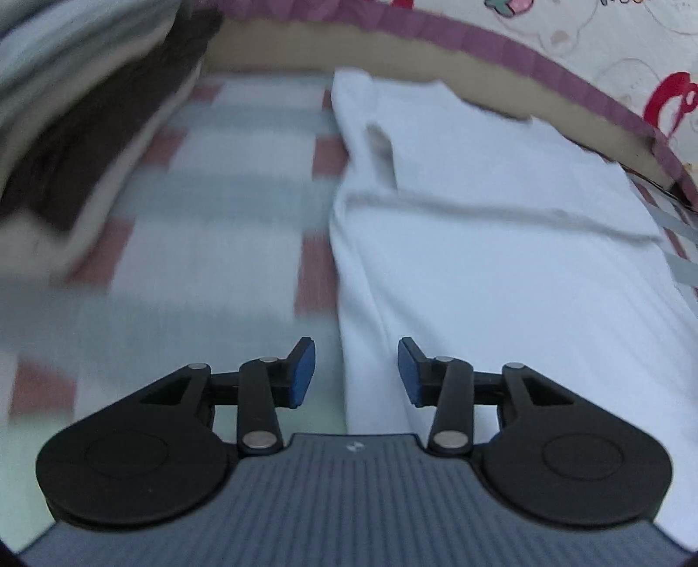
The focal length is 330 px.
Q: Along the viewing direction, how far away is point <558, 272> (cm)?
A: About 25.2 centimeters
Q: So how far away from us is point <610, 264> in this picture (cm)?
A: About 27.7 centimeters
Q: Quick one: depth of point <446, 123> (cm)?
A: About 34.0 centimeters
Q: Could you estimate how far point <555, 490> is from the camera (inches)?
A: About 1.5 inches
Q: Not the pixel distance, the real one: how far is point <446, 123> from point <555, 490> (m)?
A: About 0.377 meters
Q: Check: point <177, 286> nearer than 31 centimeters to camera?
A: Yes
